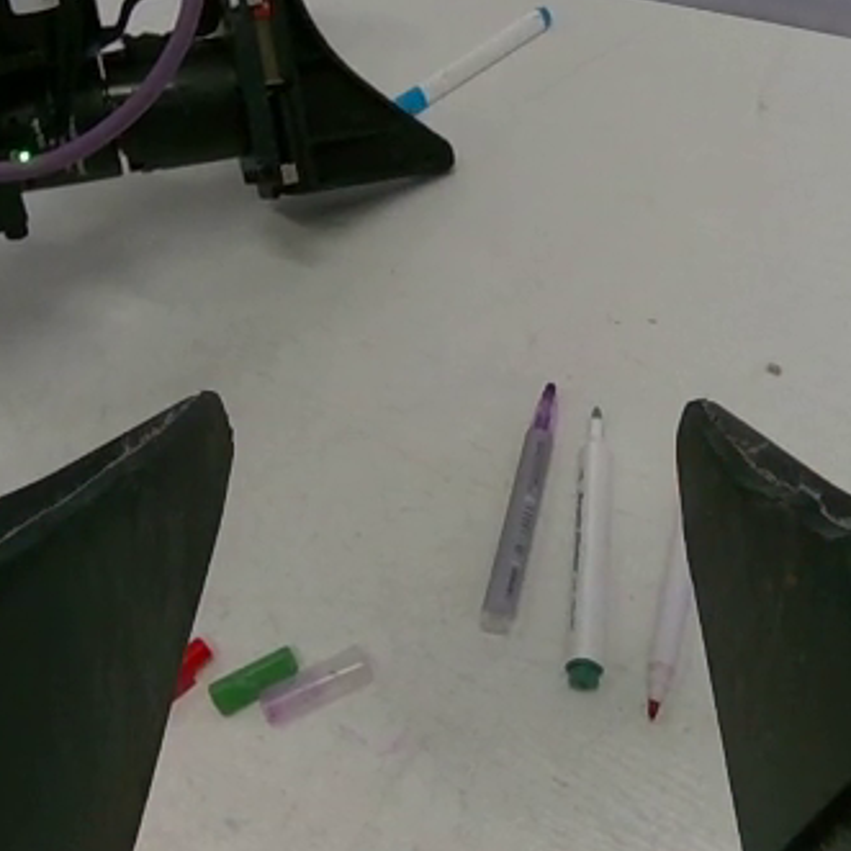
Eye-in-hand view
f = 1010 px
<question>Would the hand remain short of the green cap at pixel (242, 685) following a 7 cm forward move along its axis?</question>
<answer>No.</answer>
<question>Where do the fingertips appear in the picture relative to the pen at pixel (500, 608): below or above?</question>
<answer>Above.</answer>
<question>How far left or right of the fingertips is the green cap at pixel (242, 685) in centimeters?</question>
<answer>8.3 to the left</answer>
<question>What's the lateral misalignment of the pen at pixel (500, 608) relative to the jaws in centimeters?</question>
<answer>0.9 to the right</answer>
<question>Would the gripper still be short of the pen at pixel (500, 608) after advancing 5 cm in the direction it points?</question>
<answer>Yes.</answer>
